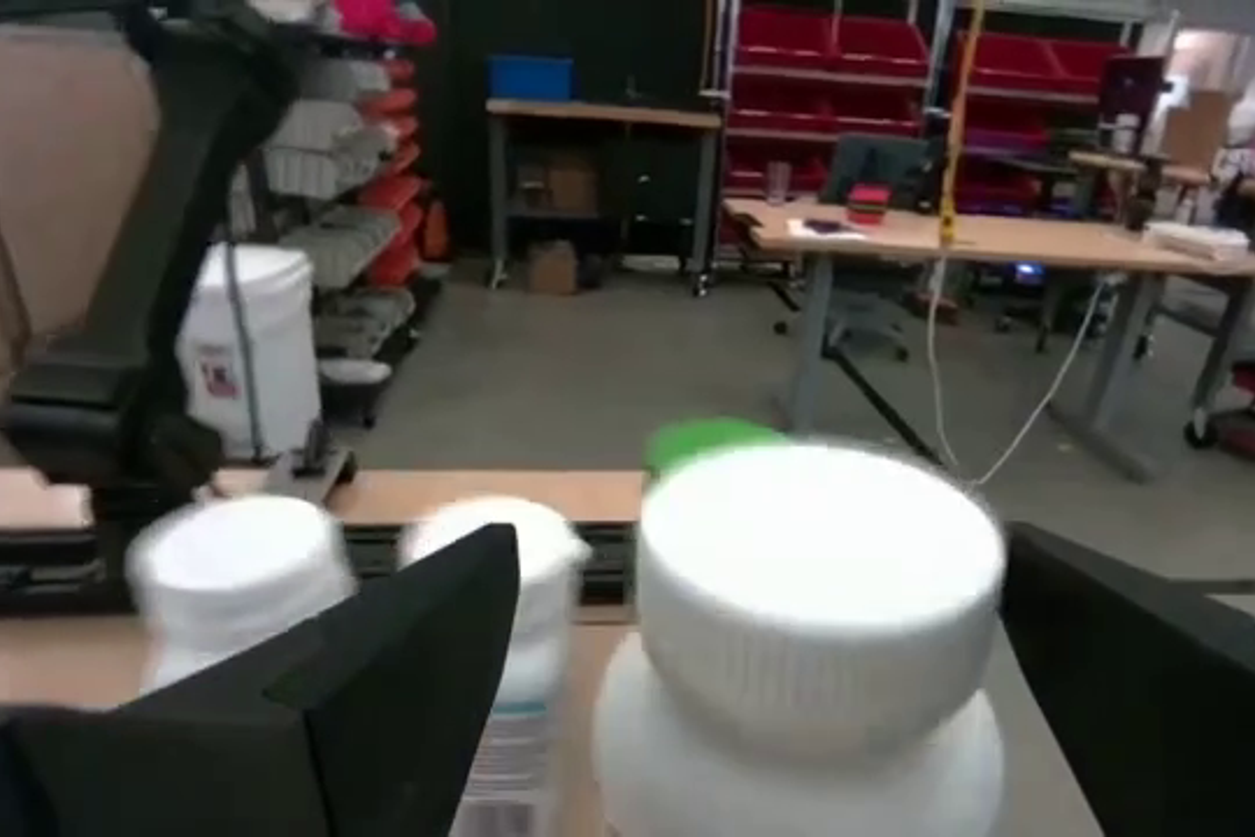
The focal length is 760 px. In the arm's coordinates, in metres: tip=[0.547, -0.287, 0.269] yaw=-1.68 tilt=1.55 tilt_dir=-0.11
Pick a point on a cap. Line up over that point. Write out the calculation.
Cap: at (821, 556)
Going straight down, the gripper lands at: (755, 550)
Gap right in the image ≈ 0.004 m
Gap up in the image ≈ -0.019 m
Image right, in the arm's axes = (cos(yaw), sin(yaw)) = (cos(-1.68), sin(-1.68)) = (-0.109, -0.994)
Image up, in the arm's axes = (-sin(yaw), cos(yaw)) = (0.994, -0.109)
Move = gap right × image right + gap up × image up = 0.004 × (-0.109, -0.994) + (-0.019) × (0.994, -0.109) = (-0.019, -0.002) m
Target = tip + move = (0.547, -0.287) + (-0.019, -0.002) = (0.528, -0.289) m
Length of the move = √((-0.019)² + (-0.002)²) = 0.019 m
Lined up to begin with (within 0.02 m)? 0.019 < 0.02, so yes
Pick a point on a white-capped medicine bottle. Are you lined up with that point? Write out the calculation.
White-capped medicine bottle: at (795, 712)
Going straight down, the gripper lands at: (755, 550)
Gap right in the image ≈ 0.001 m
Gap up in the image ≈ -0.031 m
Image right, in the arm's axes = (cos(yaw), sin(yaw)) = (cos(-1.68), sin(-1.68)) = (-0.109, -0.994)
Image up, in the arm's axes = (-sin(yaw), cos(yaw)) = (0.994, -0.109)
Move = gap right × image right + gap up × image up = 0.001 × (-0.109, -0.994) + (-0.031) × (0.994, -0.109) = (-0.031, 0.002) m
Target = tip + move = (0.547, -0.287) + (-0.031, 0.002) = (0.516, -0.285) m
Length of the move = √((-0.031)² + 0.002²) = 0.031 m
Lined up (within 0.02 m)? 0.031 ≥ 0.02, so no
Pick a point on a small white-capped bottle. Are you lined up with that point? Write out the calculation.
Small white-capped bottle: at (238, 566)
Going straight down, the gripper lands at: (755, 550)
Gap right in the image ≈ -0.107 m
Gap up in the image ≈ 0.049 m, ignoring height (the point only appears below the landing spot because of the viewpoint)
Image right, in the arm's axes = (cos(yaw), sin(yaw)) = (cos(-1.68), sin(-1.68)) = (-0.109, -0.994)
Image up, in the arm's axes = (-sin(yaw), cos(yaw)) = (0.994, -0.109)
Move = gap right × image right + gap up × image up = -0.107 × (-0.109, -0.994) + 0.049 × (0.994, -0.109) = (0.060, 0.101) m
Target = tip + move = (0.547, -0.287) + (0.060, 0.101) = (0.607, -0.186) m
Length of the move = √(0.060² + 0.101²) = 0.117 m
Lined up (within 0.02 m)? 0.117 ≥ 0.02, so no
